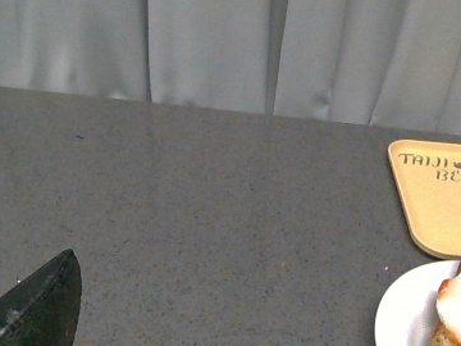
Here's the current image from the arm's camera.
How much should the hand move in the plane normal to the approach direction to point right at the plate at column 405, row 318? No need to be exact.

Shift 12 cm to the right and 24 cm down.

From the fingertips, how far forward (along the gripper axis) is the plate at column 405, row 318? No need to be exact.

Approximately 22 cm.

